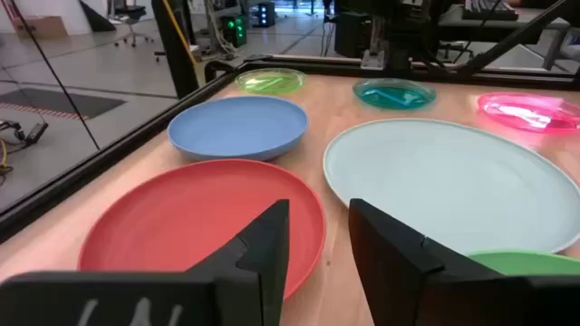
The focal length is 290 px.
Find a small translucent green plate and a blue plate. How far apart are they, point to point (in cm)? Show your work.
Small translucent green plate: pixel (270, 81), depth ≈ 64.3 cm
Blue plate: pixel (250, 127), depth ≈ 45.6 cm
Difference in the image plane ≈ 12.7 cm
Depth difference = 64.3 - 45.6 = 18.7 cm
Straight-line distance = sqrt(difference in the image plane^2 + depth difference^2) = sqrt(12.7^2 + 18.7^2) = 22.6 cm
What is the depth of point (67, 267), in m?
0.236
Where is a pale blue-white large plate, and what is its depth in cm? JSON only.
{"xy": [468, 186], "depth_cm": 32.2}
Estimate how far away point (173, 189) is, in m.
0.307
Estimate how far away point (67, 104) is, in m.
3.056
